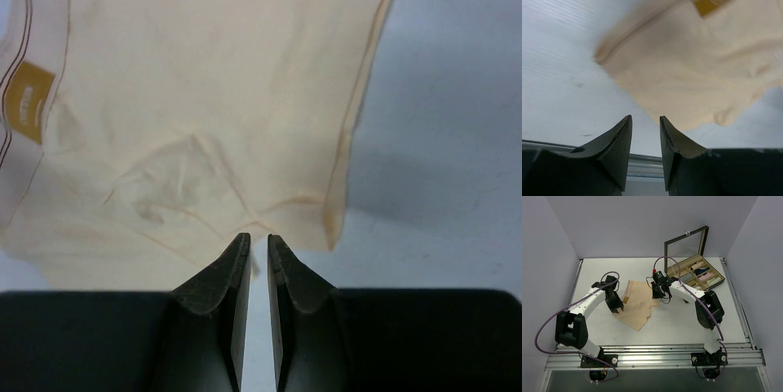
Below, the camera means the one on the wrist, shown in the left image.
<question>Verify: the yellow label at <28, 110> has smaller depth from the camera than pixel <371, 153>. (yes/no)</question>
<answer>no</answer>
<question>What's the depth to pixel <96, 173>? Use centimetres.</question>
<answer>23.2</answer>
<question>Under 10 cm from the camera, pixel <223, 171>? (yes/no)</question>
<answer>no</answer>
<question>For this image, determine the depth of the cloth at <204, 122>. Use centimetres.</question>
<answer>19.6</answer>
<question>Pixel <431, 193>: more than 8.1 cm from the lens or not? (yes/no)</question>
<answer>yes</answer>
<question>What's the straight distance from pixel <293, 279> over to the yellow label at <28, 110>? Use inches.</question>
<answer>9.5</answer>
